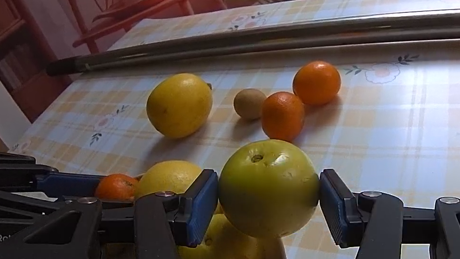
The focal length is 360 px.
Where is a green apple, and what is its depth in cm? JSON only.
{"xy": [267, 181], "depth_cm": 13.1}
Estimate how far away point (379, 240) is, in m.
0.07
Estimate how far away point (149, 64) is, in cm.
49.0
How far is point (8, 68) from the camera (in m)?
0.86
